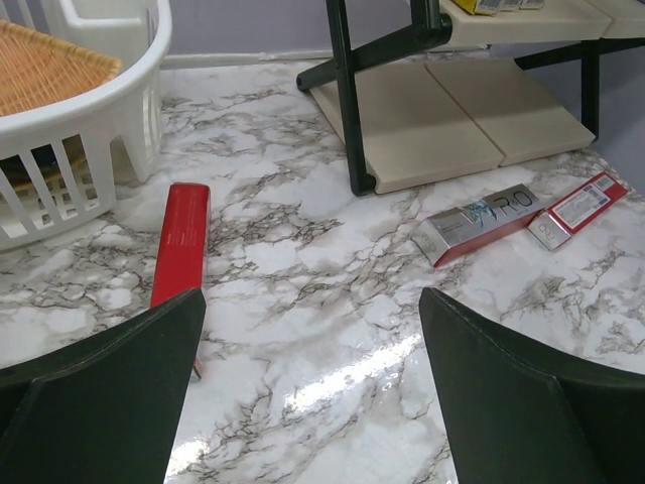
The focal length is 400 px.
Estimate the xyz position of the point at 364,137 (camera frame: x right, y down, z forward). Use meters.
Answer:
(0.054, -0.150, 0.544)

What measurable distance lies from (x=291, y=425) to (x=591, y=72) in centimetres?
75.6

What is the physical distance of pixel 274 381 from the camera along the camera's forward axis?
0.362 meters

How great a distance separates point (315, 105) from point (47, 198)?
390 mm

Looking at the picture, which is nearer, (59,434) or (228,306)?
(59,434)

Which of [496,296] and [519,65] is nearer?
[496,296]

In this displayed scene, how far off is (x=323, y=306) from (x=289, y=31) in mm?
483

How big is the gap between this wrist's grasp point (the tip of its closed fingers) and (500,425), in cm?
8.2

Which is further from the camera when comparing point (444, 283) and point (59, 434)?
point (444, 283)

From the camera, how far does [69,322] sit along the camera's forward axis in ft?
1.146

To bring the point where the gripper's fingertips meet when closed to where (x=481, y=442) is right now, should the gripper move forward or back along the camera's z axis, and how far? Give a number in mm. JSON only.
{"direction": "back", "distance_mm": 57}

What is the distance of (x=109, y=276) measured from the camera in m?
0.381

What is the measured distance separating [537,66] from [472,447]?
2.804 feet

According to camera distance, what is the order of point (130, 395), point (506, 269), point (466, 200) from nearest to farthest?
point (130, 395) < point (506, 269) < point (466, 200)

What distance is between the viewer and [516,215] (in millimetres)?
505

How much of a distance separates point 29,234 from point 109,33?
24.1cm

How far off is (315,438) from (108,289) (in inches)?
9.34

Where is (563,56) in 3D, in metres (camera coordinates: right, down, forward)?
(0.433, -0.344, 0.707)

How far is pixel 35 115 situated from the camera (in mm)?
264

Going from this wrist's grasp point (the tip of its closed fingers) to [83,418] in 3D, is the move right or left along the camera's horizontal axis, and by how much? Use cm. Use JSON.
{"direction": "left", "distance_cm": 4.1}

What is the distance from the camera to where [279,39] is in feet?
2.147

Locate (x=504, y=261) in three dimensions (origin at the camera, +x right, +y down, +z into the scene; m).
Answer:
(0.234, 0.019, 0.513)

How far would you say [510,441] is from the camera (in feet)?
0.255

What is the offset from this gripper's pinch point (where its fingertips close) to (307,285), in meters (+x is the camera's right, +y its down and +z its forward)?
(-0.012, 0.023, 0.277)

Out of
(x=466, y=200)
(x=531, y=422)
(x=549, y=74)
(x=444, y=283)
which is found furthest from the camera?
(x=549, y=74)

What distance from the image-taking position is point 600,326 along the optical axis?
1.605 ft

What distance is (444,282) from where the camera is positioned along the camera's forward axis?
471 millimetres
